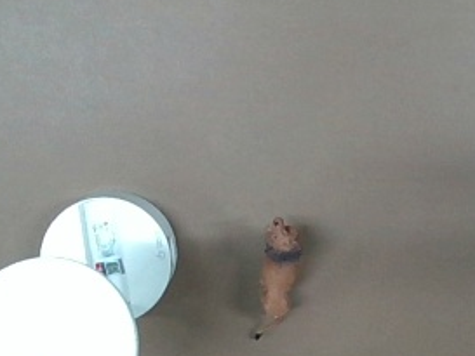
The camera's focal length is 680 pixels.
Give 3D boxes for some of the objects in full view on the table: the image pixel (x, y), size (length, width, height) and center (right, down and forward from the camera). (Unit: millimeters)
brown dog figurine: [282, 254]; [129, 32, 73]; [35, 97, 609] mm

